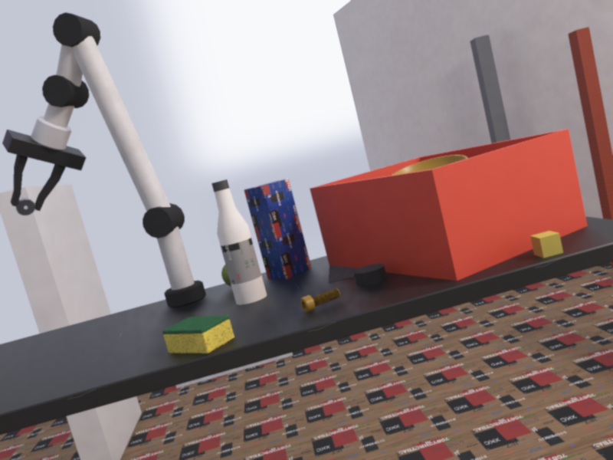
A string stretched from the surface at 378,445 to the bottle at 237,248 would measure 132.9 cm.
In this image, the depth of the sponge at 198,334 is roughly 78.9 cm.
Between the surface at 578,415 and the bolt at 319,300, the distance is 147.1 cm.
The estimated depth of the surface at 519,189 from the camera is 89.0 cm.
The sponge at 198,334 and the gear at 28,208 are 66.6 cm apart.
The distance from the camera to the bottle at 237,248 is 102.0 cm.
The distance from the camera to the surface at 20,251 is 224.0 cm.
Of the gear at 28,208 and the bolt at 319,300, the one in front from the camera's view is the bolt.
